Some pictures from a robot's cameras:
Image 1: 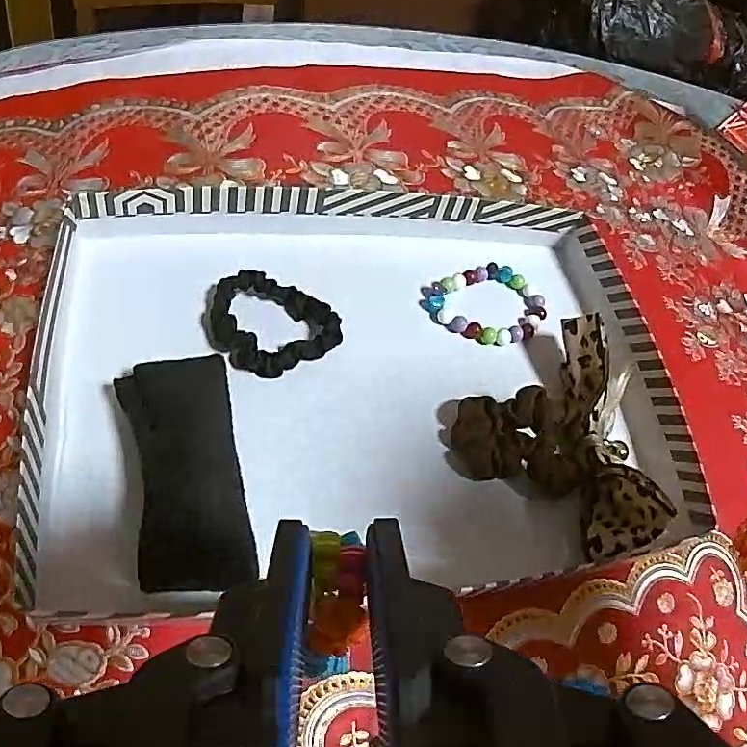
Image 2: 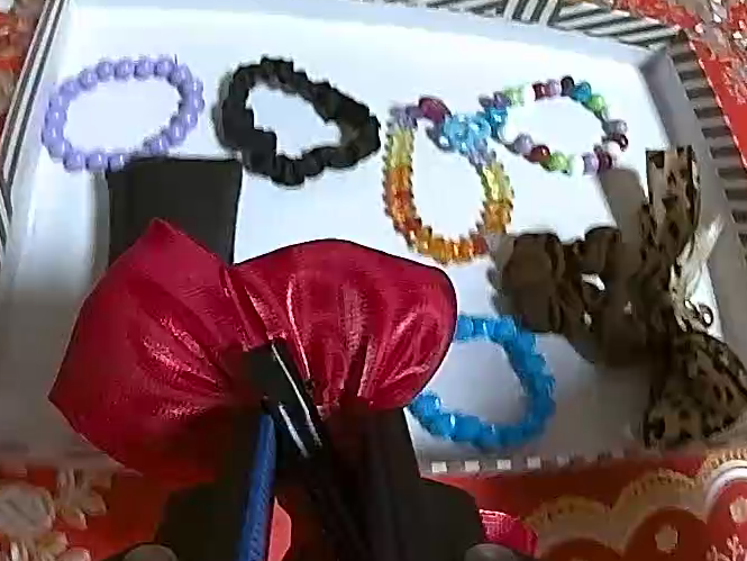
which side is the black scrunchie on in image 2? left
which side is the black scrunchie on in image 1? left
